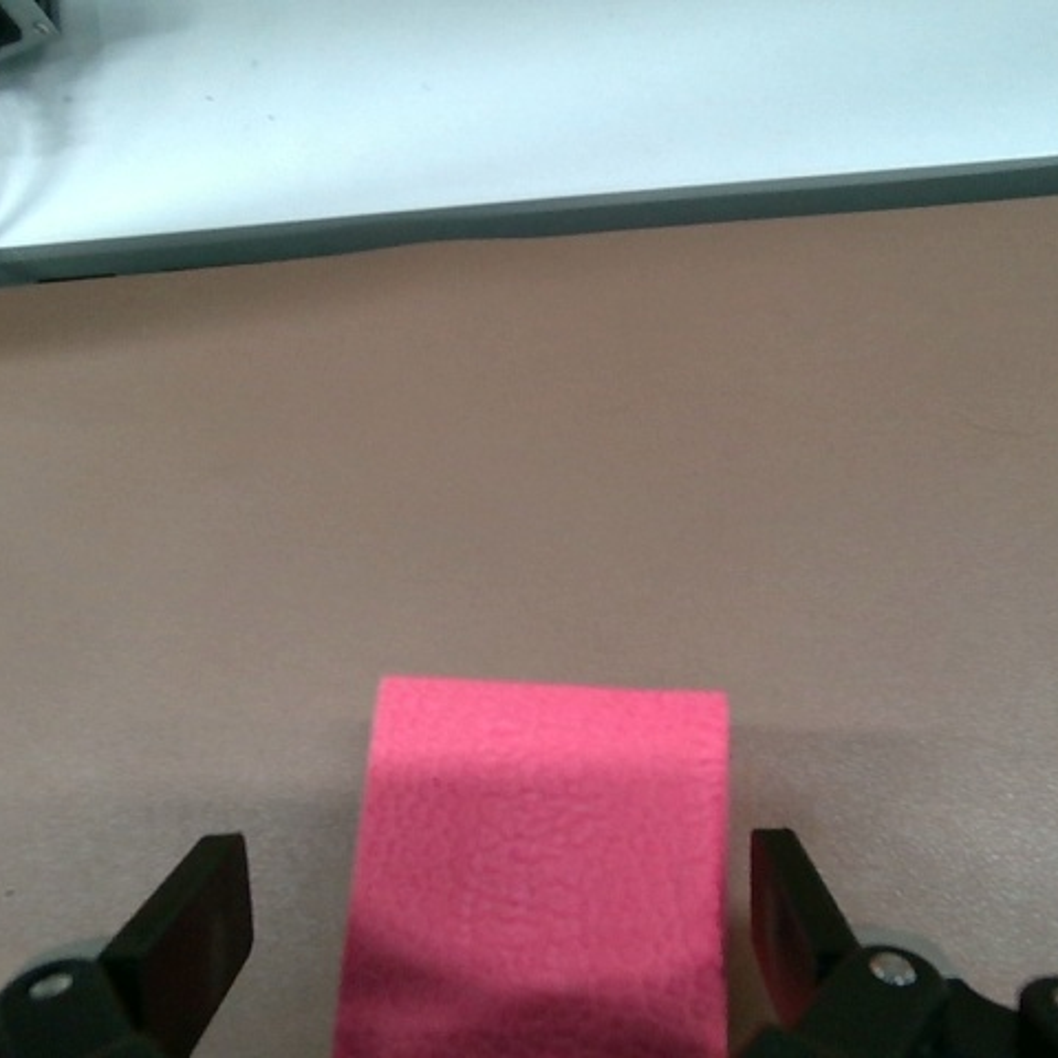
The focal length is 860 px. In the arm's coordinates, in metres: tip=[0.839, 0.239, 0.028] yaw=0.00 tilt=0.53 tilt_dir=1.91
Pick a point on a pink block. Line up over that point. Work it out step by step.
Pink block: at (541, 876)
Going straight down, the gripper lands at: (502, 842)
Error right in the image ~ 0.014 m
Error up in the image ~ -0.006 m
Image right, in the arm's axes = (cos(yaw), sin(yaw)) = (cos(0.00), sin(0.00)) = (1.000, 0.000)
Image up, in the arm's axes = (-sin(yaw), cos(yaw)) = (0.000, 1.000)
Move = error right * image right + error up * image up = 0.014 * (1.000, 0.000) + (-0.006) * (0.000, 1.000) = (0.014, -0.006) m
Target = tip + move = (0.839, 0.239) + (0.014, -0.006) = (0.853, 0.233) m
Distance to move = sqrt(0.014**2 + (-0.006)**2) = 0.015 m
Lined up to begin with (within 0.02 m)? 0.015 < 0.02, so yes
